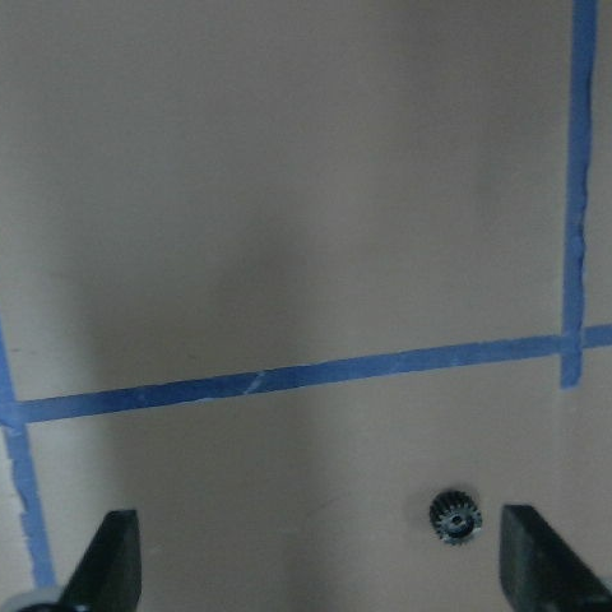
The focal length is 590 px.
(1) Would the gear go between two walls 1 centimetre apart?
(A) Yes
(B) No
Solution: B
